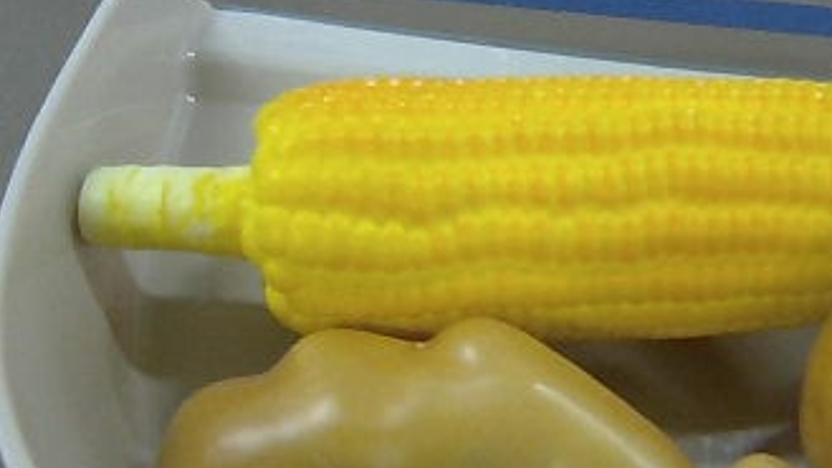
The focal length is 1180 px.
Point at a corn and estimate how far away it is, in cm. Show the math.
Location: (552, 203)
Opposite edges: (572, 77), (572, 337)
Size in pixels = 337 - 77 = 260 px
Physical size ≈ 4.5 cm
Depth = focal length * physical size / size in pixels = 1180 * 4.5 / 260 = 20.4 cm
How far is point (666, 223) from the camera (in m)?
0.20
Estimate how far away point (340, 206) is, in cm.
19.3
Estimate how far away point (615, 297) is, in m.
0.20
